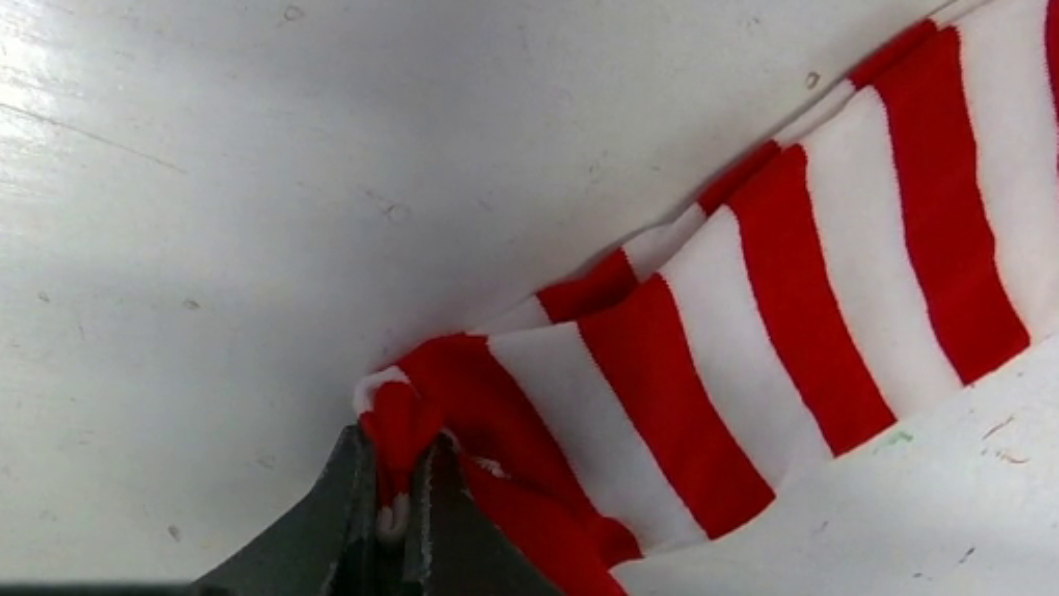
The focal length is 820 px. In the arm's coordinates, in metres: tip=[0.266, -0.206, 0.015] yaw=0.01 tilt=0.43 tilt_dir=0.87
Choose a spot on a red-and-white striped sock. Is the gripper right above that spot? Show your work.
Red-and-white striped sock: pixel (910, 233)
Going straight down, the gripper lands at: (395, 420)
Offset right in the picture ~ 0.100 m
Offset up in the picture ~ 0.032 m
Picture right, in the arm's axes = (cos(yaw), sin(yaw)) = (cos(0.01), sin(0.01)) = (1.000, 0.010)
Picture up, in the arm's axes = (-sin(yaw), cos(yaw)) = (-0.010, 1.000)
Move = offset right * picture right + offset up * picture up = 0.100 * (1.000, 0.010) + 0.032 * (-0.010, 1.000) = (0.100, 0.033) m
Goal = tip + move = (0.266, -0.206) + (0.100, 0.033) = (0.366, -0.173) m
Length of the move = sqrt(0.100**2 + 0.033**2) = 0.105 m
Lined up (within 0.02 m)? 0.105 >= 0.02, so no
